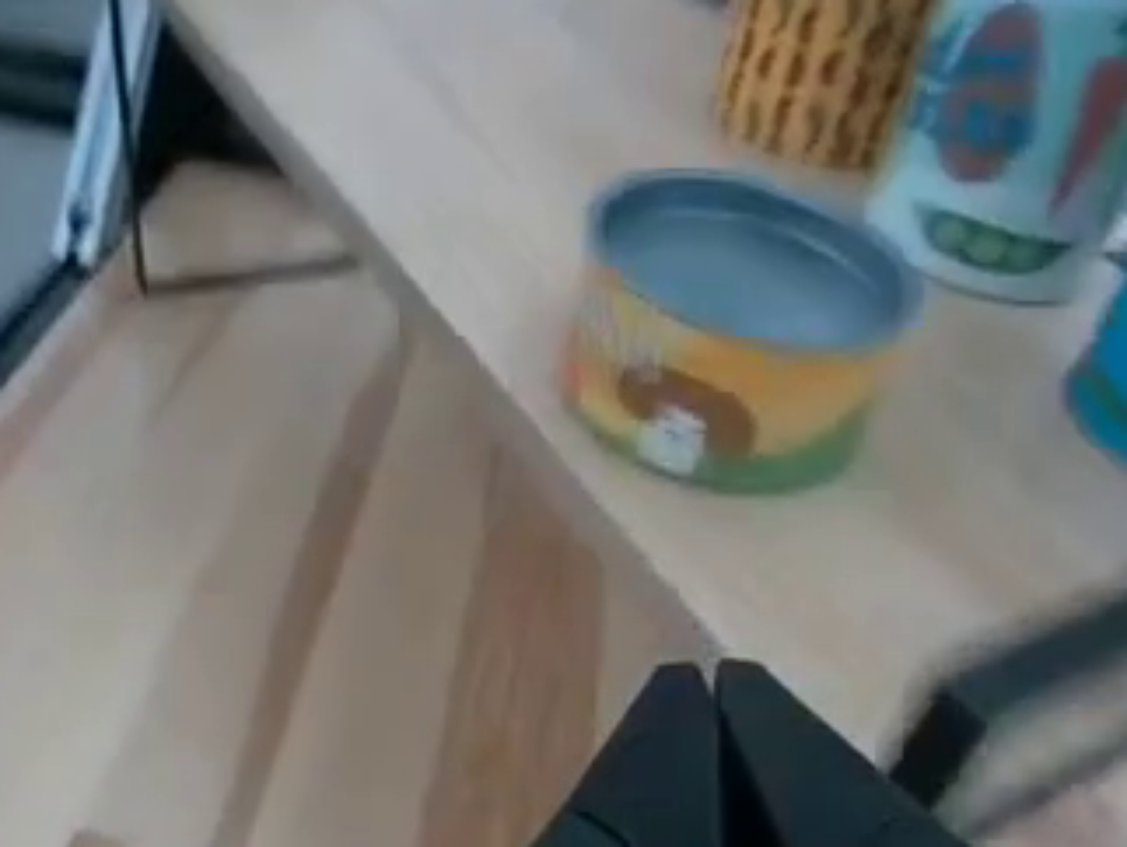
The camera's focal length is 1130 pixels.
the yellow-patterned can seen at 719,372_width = 54 mm.
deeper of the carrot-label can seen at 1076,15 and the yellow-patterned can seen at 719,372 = The carrot-label can.
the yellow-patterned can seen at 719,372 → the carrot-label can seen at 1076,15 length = 129 mm.
